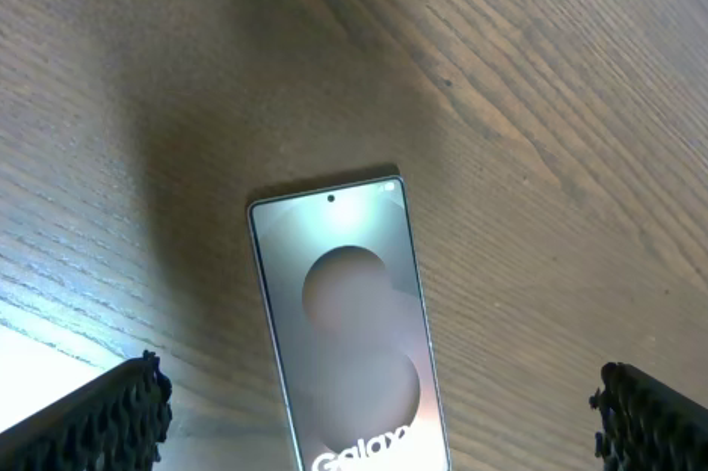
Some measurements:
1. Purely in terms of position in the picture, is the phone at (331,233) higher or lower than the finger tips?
Higher.
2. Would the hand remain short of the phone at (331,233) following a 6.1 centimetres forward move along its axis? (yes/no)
Yes.
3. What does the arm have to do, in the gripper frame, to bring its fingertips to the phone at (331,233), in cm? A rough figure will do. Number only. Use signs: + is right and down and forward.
-3, 4, 13
